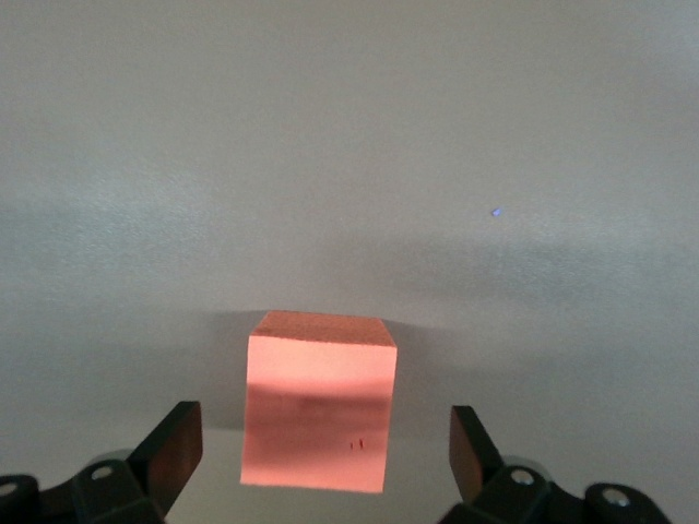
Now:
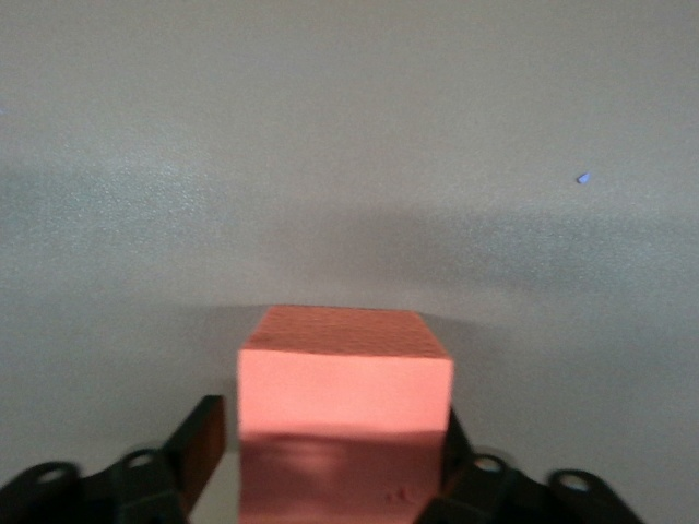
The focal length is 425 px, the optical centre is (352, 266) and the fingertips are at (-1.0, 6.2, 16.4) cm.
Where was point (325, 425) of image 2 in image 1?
[308, 389]
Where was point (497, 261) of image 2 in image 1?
[432, 276]
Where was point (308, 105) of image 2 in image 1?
[285, 159]
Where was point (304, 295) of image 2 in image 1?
[283, 303]
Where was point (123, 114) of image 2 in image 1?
[144, 166]
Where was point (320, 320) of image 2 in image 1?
[306, 321]
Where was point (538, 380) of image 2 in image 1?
[468, 369]
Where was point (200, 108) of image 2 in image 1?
[203, 162]
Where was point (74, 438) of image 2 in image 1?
[102, 418]
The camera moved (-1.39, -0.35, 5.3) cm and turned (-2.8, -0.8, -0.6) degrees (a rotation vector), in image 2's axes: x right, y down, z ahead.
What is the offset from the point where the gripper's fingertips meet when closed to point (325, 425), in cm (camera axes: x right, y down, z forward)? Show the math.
Same point in image 1: (308, 389)
Lens distortion: small
Without the rotation = (308, 389) rotated by (2.8, 0.8, 0.6) degrees = (313, 366)
Disparity in y = 366 − 425 = -59 px
Pixels from centre = 366 − 266 = 100 px
Depth = (focal length × move down − pixels from centre × move ahead) / disparity = (425 × (-0.35) − 100 × 5.3) / (-59) = (-148.75 − 530) / (-59) = -678.75 / (-59) = 11.5 cm
Right of the camera = (x − centre x) × depth / focal length = (325 − 352) × 11.5 / 425 = -0.7 cm
Down from the camera = (y − centre y) × depth / focal length = (425 − 266) × 11.5 / 425 = 4.3 cm
Offset = (right, down, depth) − fingertips = (-0.7, 4.3, 11.5) − (-1.0, 6.2, 16.4) = (0.3, -1.9, -4.9) cm
Would the fingertips close on that exact spot? no
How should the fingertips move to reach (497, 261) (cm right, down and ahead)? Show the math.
Same point in image 1: (432, 276)
Lens distortion: small
Without the rotation = (432, 276) rotated by (2.8, 0.8, 0.6) degrees = (438, 256)
Disparity in x = 438 − 497 = -59 px
Pixels from centre = 438 − 352 = 86 px
Depth = (focal length × move right − pixels from centre × move ahead) / disparity = (425 × (-1.39) − 86 × 5.3) / (-59) = (-590.75 − 455.8) / (-59) = -1046.55 / (-59) = 17.7 cm
Right of the camera = (x − centre x) × depth / focal length = (497 − 352) × 17.7 / 425 = 6.0 cm
Down from the camera = (y − centre y) × depth / focal length = (261 − 266) × 17.7 / 425 = -0.2 cm
Offset = (right, down, depth) − fingertips = (6.0, -0.2, 17.7) − (-1.0, 6.2, 16.4) = (7.0, -6.4, 1.3) cm
Would the fingertips close on that exact spot? no
